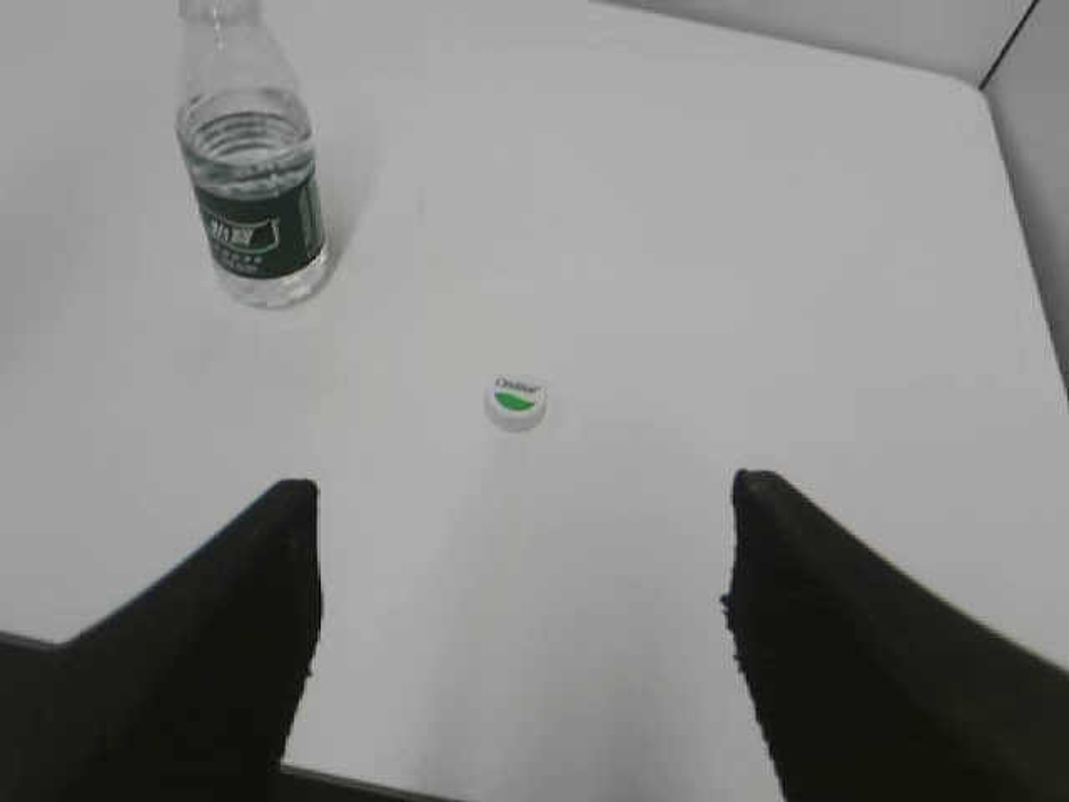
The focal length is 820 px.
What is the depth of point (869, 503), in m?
0.421
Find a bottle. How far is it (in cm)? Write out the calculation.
Location: (243, 116)
Edge pixels: (185, 165), (311, 133)
Apparent size = sqrt((311 - 185)^2 + (165 - 133)^2) = 130 px
Physical size: about 5.9 cm
Depth = focal length * physical size / apparent size = 820 * 5.9 / 130 = 37.2 cm
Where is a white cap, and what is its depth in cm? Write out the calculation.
Location: (518, 400)
Edge pixels: (485, 404), (547, 404)
Apparent size = 547 - 485 = 62 px
Physical size: about 3.2 cm
Depth = focal length * physical size / apparent size = 820 * 3.2 / 62 = 42.3 cm
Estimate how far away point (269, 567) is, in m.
0.098
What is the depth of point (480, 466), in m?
0.407
